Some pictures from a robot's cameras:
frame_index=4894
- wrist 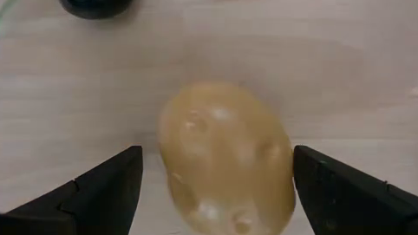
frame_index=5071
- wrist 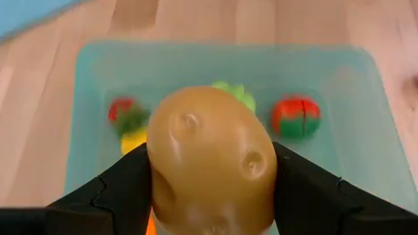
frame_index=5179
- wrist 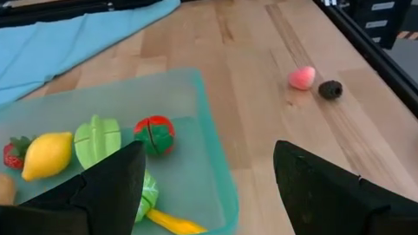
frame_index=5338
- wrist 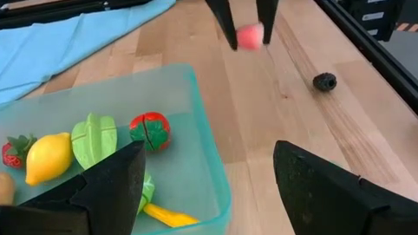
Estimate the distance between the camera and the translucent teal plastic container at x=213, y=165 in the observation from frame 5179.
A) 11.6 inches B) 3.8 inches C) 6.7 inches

A

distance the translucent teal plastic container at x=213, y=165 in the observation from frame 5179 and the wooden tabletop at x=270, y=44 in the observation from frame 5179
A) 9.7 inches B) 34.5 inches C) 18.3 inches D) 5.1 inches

A

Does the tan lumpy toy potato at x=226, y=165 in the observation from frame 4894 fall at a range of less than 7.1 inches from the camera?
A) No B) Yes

B

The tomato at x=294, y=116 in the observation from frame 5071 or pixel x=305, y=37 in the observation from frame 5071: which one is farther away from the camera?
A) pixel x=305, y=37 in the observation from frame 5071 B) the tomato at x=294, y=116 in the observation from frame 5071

A

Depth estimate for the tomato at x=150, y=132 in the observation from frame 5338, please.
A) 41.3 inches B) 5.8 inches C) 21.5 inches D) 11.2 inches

D

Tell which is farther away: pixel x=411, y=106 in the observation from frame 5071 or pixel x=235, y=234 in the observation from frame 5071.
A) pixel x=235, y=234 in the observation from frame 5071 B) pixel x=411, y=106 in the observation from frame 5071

B

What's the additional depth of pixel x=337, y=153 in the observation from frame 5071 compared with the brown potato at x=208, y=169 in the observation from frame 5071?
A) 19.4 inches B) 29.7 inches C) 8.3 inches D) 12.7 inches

C

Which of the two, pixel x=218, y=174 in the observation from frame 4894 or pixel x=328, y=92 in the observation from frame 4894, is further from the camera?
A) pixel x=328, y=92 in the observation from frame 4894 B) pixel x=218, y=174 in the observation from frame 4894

A

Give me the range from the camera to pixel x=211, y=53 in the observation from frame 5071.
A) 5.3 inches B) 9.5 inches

B

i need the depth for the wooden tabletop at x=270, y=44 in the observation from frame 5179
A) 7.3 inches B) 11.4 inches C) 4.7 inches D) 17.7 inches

D

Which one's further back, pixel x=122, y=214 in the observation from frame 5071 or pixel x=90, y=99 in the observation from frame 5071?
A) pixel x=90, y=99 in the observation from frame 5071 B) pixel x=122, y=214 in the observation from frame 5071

A

